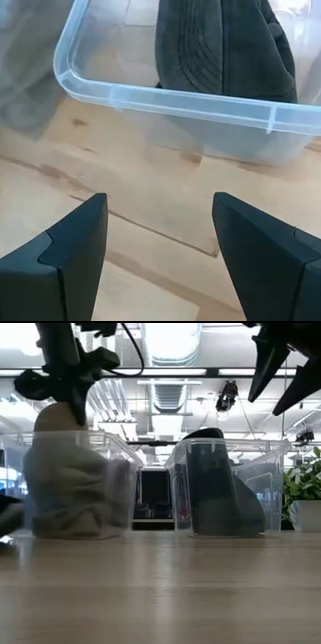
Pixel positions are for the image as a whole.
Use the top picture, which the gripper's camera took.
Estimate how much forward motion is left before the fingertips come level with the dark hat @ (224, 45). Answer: The dark hat @ (224, 45) is 13.2 centimetres ahead.
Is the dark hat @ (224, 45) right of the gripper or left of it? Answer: That's right.
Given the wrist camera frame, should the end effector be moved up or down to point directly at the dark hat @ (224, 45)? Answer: It's up.
